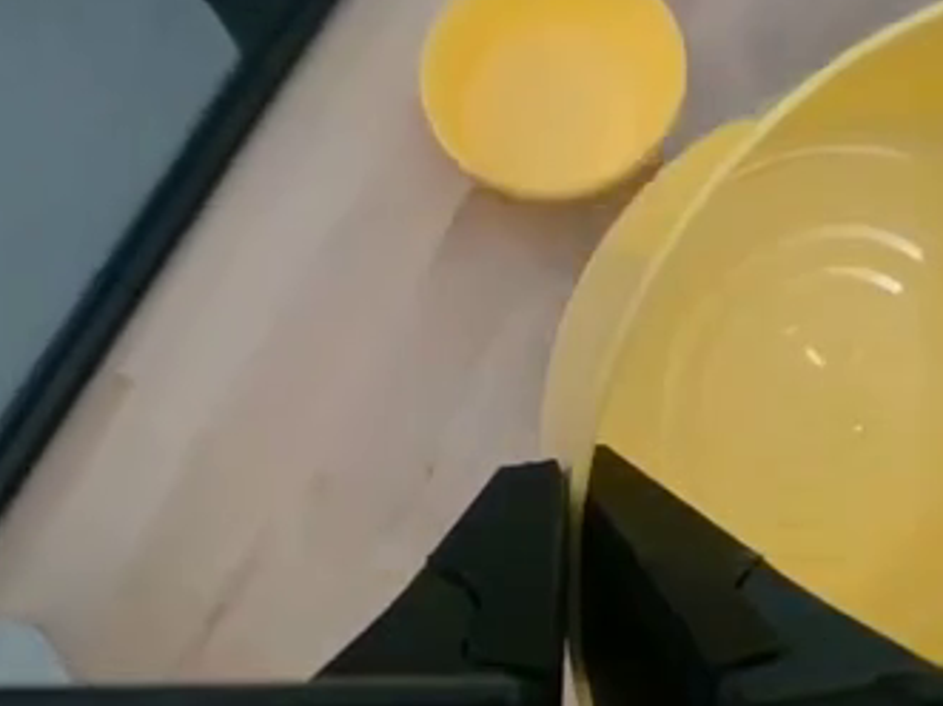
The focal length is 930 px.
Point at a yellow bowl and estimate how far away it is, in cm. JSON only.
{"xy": [556, 49], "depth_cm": 46.4}
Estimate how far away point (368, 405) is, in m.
0.44
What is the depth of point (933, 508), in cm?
15.2
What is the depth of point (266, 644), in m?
0.42
